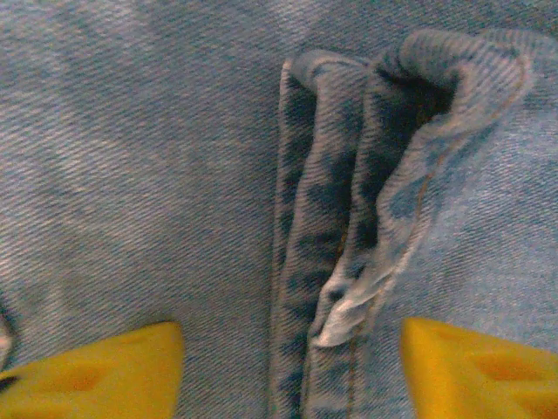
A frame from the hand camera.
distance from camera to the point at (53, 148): 3.1 inches
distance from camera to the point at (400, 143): 3.3 inches
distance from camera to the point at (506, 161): 4.2 inches
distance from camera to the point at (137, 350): 2.9 inches
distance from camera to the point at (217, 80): 3.3 inches
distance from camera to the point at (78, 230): 3.3 inches
